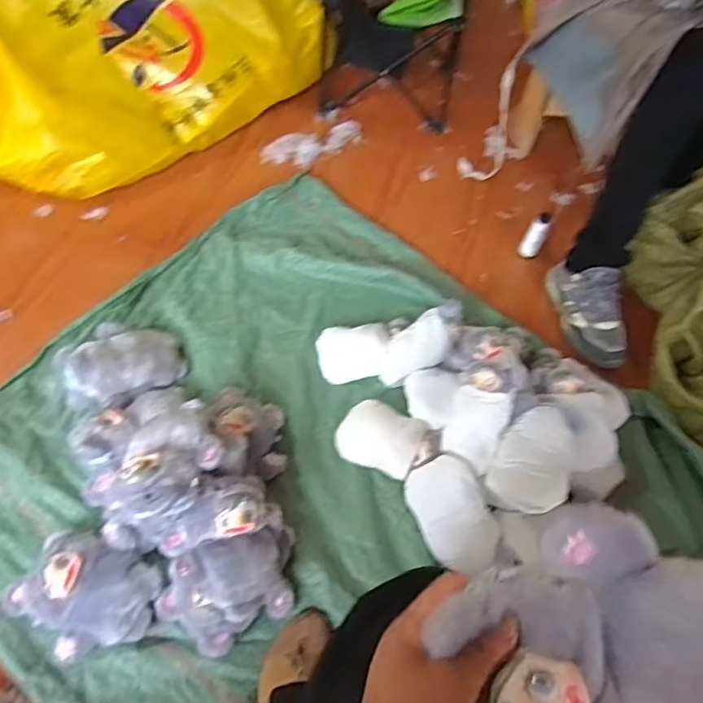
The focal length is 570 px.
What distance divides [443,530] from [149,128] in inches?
41.32

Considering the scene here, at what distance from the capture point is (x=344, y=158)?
1.34 m

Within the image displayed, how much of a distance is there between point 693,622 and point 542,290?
1.00 m

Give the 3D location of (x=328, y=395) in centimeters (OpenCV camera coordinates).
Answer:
(-4.1, 7.9, 101.2)

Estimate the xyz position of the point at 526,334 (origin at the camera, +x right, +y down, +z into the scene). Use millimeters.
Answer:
(337, -34, 1091)

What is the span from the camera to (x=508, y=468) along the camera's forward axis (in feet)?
2.72

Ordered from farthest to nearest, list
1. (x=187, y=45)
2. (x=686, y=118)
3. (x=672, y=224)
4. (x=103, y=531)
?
(x=187, y=45), (x=672, y=224), (x=686, y=118), (x=103, y=531)

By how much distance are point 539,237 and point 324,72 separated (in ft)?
2.26

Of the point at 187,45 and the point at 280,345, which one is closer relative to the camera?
the point at 280,345

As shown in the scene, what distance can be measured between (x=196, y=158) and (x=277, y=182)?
20.1 cm

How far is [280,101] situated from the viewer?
4.648 feet

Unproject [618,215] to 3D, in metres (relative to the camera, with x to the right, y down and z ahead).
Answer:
(0.495, -0.252, 1.047)

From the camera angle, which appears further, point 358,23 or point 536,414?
point 358,23

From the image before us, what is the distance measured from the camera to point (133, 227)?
4.056ft

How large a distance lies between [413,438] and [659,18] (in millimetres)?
767

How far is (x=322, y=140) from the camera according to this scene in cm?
137.7

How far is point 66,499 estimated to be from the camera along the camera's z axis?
89.8 cm

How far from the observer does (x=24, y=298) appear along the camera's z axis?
3.665ft

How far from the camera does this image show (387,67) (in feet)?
4.54

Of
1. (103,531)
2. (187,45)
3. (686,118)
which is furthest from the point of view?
(187,45)

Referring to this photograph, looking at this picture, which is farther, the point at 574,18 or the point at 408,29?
the point at 408,29

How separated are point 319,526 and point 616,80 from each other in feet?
3.00

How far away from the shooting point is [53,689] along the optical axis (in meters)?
0.74
